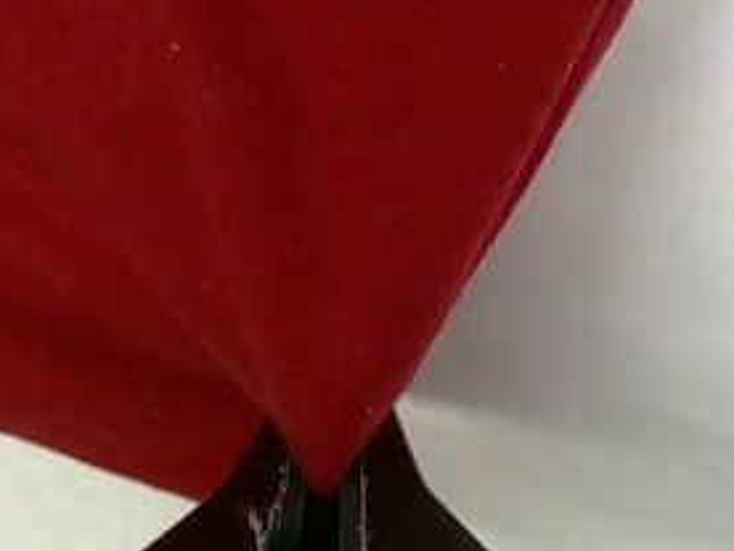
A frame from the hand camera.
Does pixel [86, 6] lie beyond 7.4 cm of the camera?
yes
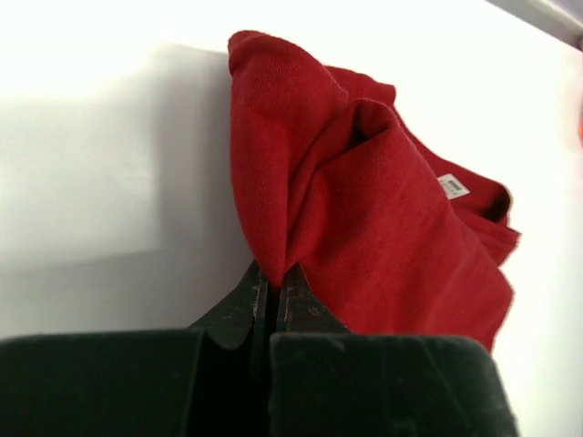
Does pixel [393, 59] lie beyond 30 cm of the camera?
no
